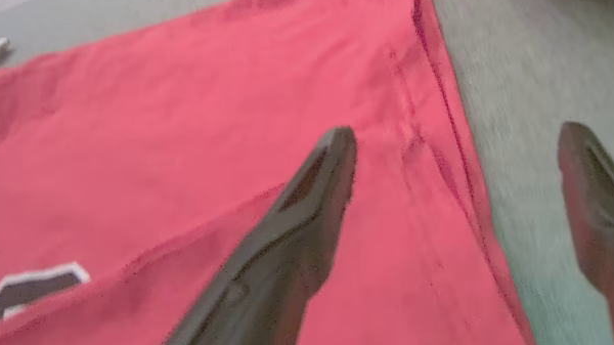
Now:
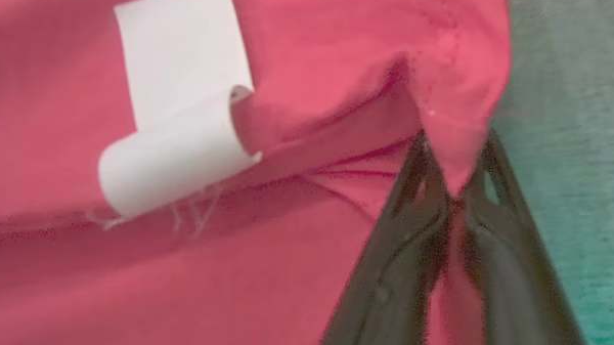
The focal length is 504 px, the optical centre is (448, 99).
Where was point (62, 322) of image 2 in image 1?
hidden
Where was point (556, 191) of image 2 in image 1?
[510, 191]
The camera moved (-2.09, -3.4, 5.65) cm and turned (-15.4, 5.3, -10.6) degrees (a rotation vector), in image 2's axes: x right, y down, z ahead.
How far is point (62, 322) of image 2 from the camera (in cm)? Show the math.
Match in image 1: hidden, so can't triangulate
Depth by eye: about 10.2 cm
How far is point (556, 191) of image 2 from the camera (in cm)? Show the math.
Match in image 1: (510, 191)
Lens distortion: small
Without the rotation = (510, 191) rotated by (15.4, -5.3, 10.6) degrees = (457, 60)
Shift in y = 60 - 191 = -131 px
Pixels from centre = 60 - 99 = -39 px
Depth = (focal length * move down - pixels from centre * move ahead) / shift = (504 * (-3.4) - (-39) * 5.65) / (-131) = (-1713.6 - (-220.35)) / (-131) = -1493.25 / (-131) = 11.4 cm
